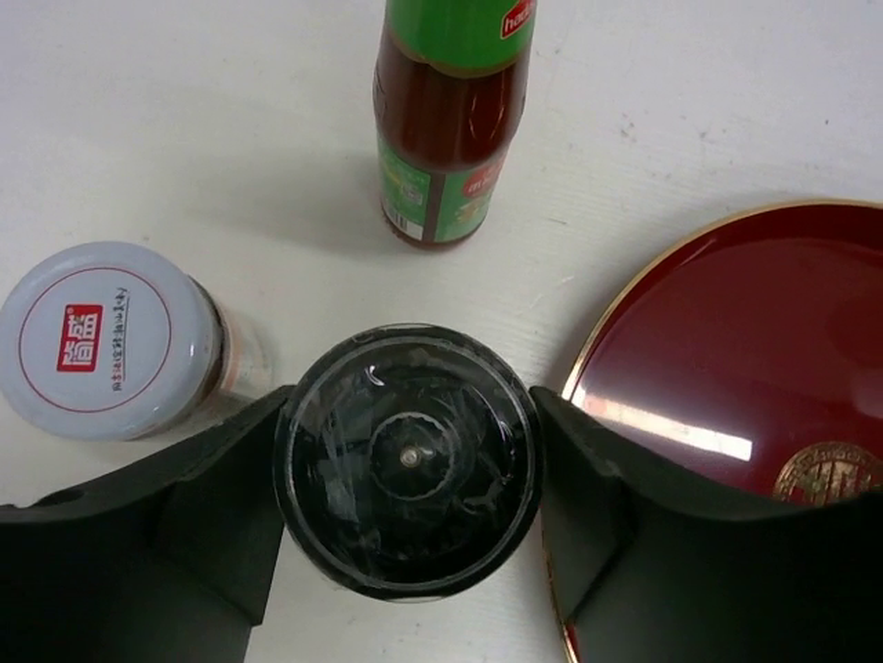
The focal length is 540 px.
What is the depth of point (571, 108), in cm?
29.0
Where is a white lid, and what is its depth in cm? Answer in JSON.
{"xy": [108, 332], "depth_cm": 16.0}
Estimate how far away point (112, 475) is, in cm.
8.6
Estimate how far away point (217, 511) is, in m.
0.090
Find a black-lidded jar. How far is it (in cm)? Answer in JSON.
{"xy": [409, 459], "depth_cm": 11.8}
